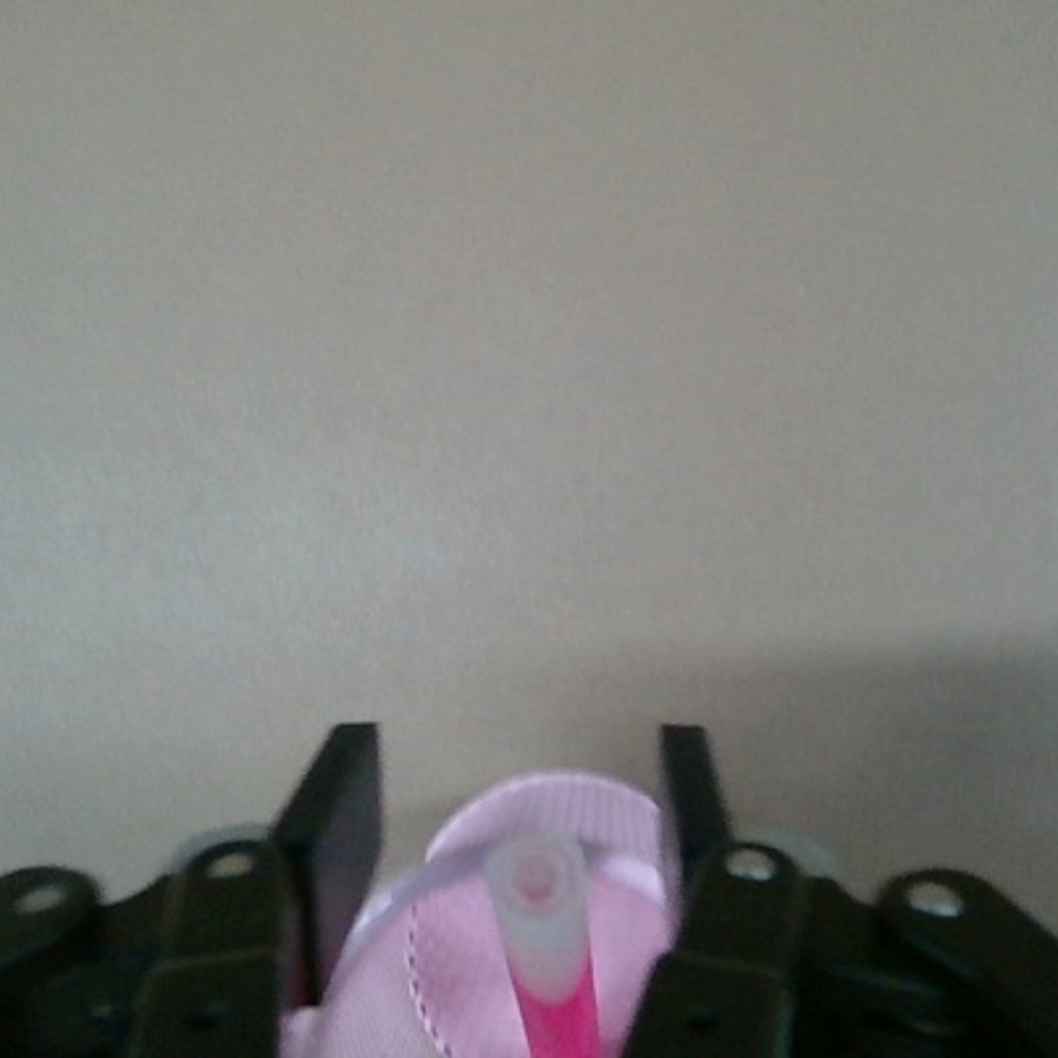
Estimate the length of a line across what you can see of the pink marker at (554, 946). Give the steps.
Actual span ≈ 1.2 cm
Endpoints: (505, 951), (587, 944)
Span in the image = √((587 − 505)² + (951 − 944)²) = 82 px
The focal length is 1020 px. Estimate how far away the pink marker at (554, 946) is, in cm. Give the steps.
Depth = focal length × actual span ÷ span in the image = 1020 × 1.2 ÷ 82 = 14.9 cm
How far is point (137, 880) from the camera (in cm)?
26.7
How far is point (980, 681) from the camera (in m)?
0.268
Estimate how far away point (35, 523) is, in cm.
28.7
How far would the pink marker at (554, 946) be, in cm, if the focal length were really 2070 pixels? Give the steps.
Depth = focal length × actual span ÷ span in the image = 2070 × 1.2 ÷ 82 = 30.3 cm
